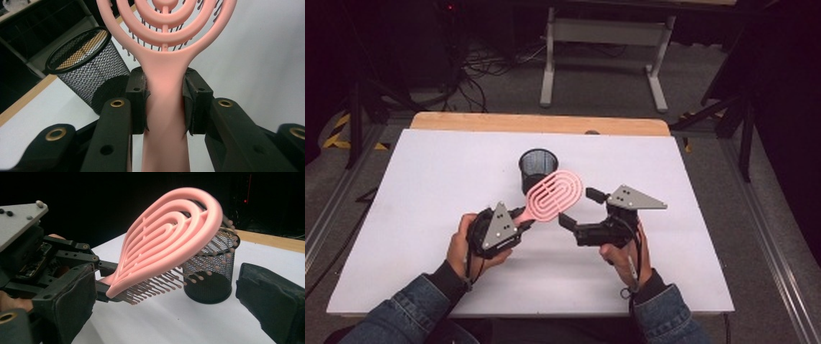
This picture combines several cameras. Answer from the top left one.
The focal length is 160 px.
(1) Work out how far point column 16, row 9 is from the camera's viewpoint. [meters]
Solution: 0.97 meters
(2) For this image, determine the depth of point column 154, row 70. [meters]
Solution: 0.09 meters
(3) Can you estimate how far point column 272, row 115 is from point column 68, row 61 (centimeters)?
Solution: 25 centimeters
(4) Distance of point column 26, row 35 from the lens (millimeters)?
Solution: 1390 millimeters
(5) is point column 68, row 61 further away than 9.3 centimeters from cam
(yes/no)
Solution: Yes
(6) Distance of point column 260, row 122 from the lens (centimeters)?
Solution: 16 centimeters
